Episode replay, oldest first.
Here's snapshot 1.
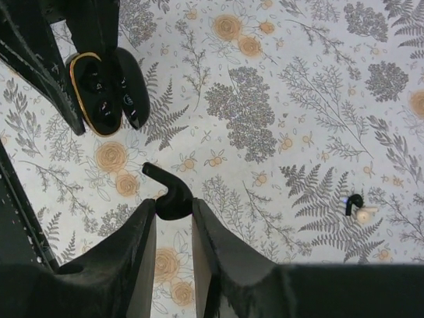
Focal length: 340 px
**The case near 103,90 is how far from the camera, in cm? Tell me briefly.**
The camera is 20.3 centimetres from the case near 103,90.

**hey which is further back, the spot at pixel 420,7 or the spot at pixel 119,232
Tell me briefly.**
The spot at pixel 420,7 is farther.

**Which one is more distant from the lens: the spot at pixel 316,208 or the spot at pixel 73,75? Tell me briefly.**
It's the spot at pixel 316,208.

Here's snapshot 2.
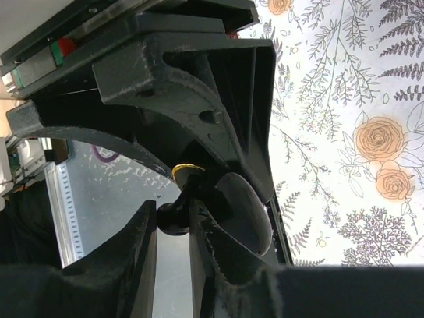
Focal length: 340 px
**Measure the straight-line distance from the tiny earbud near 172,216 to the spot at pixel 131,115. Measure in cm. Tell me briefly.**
It comes to 4.8 centimetres.

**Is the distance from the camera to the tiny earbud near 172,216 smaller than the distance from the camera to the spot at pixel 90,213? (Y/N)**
Y

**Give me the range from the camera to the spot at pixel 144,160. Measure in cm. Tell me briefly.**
About 15.9 centimetres.

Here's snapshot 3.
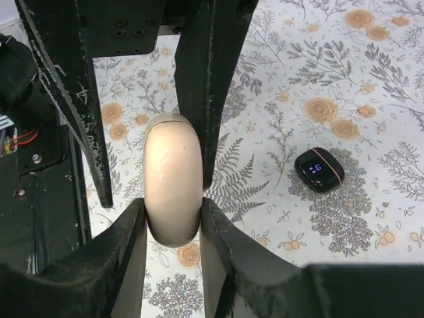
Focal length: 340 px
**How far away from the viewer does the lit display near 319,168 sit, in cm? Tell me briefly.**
Depth: 40.0 centimetres.

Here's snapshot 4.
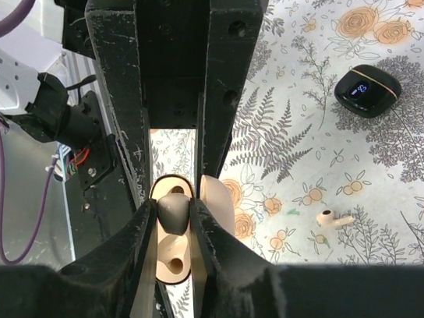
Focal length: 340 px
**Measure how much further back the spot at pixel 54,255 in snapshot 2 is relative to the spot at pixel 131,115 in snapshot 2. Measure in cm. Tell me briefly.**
I'd say 77.2 centimetres.

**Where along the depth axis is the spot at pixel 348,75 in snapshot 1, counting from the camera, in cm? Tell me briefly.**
I'd estimate 48.4 centimetres.

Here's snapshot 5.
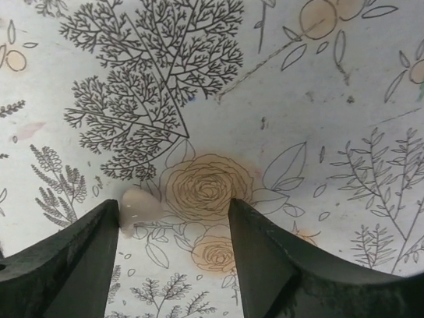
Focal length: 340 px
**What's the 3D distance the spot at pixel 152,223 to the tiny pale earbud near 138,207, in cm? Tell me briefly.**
It's about 1.1 centimetres.

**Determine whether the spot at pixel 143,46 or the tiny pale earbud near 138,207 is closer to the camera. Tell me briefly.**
The spot at pixel 143,46 is closest.

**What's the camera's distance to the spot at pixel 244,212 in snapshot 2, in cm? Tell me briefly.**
Depth: 14.0 centimetres.

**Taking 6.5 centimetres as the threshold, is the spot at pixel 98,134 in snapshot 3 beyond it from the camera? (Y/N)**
Y

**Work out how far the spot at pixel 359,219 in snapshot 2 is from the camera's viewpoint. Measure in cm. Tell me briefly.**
It's about 33.2 centimetres away.

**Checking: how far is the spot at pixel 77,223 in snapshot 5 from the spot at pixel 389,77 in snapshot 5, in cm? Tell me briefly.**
That's roughly 11.6 centimetres.

